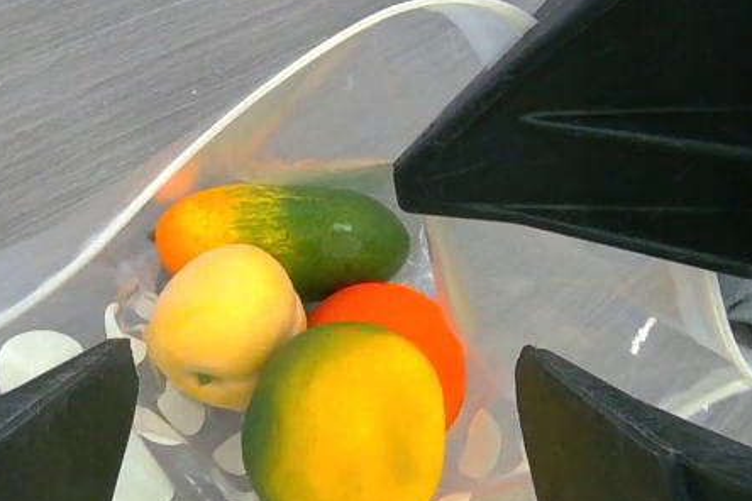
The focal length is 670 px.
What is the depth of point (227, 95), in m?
0.41
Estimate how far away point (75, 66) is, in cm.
39.8
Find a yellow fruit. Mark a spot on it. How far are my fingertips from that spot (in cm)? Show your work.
Where the fingertips would meet: at (324, 357), depth ≈ 14.9 cm
Yellow fruit: at (346, 415), depth ≈ 21.2 cm
Forward = object depth - fingertip depth = 21.2 - 14.9 = 6.3 cm
Right of the fingertips ≈ 0.6 cm
Down from the fingertips ≈ 2.6 cm
Distance = √(forward² + right² + down²) = √(6.3² + 0.6² + 2.6²) = 6.8 cm
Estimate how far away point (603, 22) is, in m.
0.11
